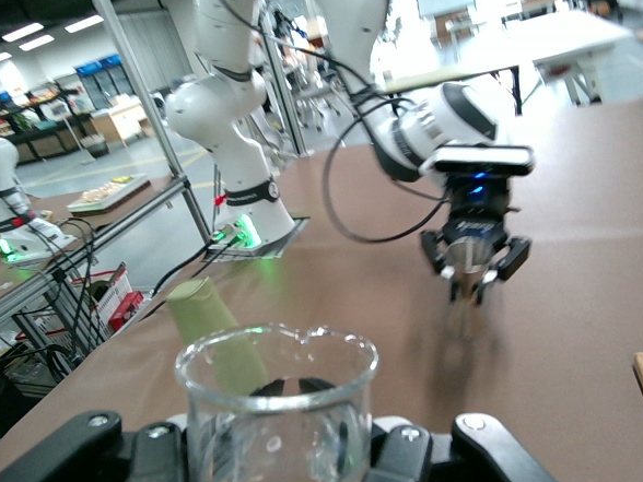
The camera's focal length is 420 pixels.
the surface at x=316, y=186 depth (from camera): 129.4 centimetres
estimated depth of the surface at x=420, y=406: 52.3 centimetres
estimated 3D distance, the surface at x=420, y=406 to the surface at x=272, y=188: 62.6 centimetres
true distance the surface at x=440, y=462 to the surface at x=271, y=354: 6.7 centimetres
